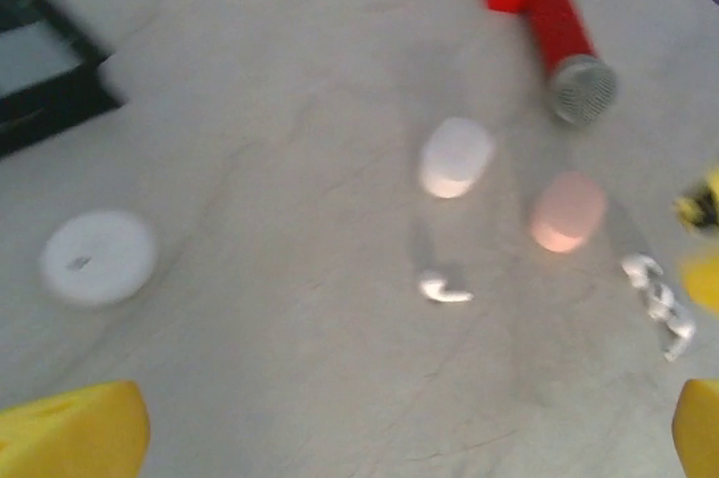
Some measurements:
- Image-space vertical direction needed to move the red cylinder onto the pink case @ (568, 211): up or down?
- down
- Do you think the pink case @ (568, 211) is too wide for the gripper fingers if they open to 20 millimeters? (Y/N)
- Y
